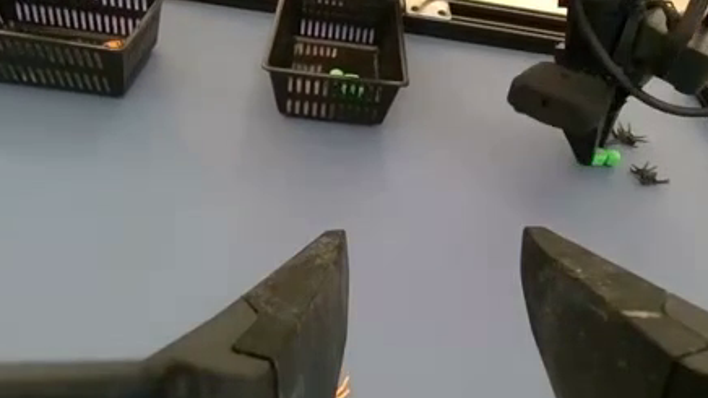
| fingers to the tiny black spider at [645, 173] forward along the gripper's pointing direction | 13.1 in |
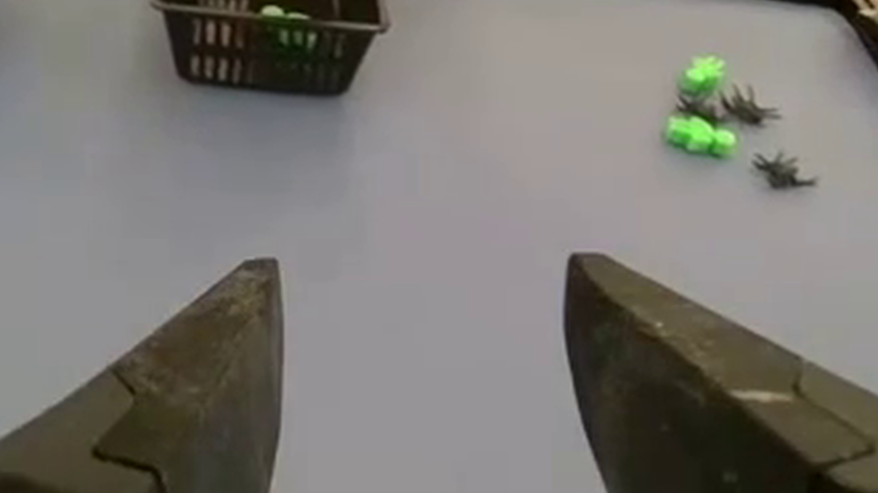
| fingers to the tiny black spider at [749, 112] forward along the gripper's pointing direction | 14.7 in |
